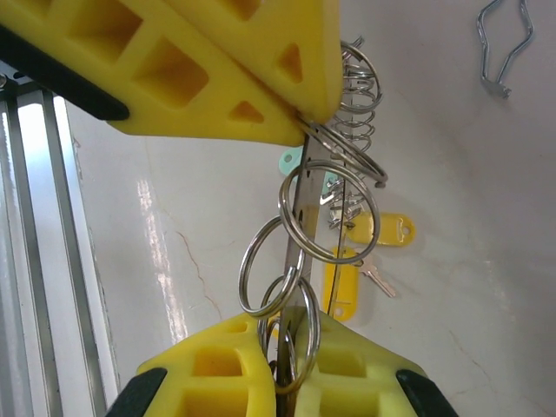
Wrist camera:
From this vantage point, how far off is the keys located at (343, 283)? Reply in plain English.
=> Roughly 8.9 inches.
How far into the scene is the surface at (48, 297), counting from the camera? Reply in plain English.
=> Maybe 9.4 inches.
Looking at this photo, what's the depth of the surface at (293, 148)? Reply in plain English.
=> Estimated at 9.8 inches.
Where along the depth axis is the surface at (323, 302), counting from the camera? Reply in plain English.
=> Close to 8.8 inches.
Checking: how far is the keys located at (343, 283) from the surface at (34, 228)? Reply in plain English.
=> Close to 8.9 inches.
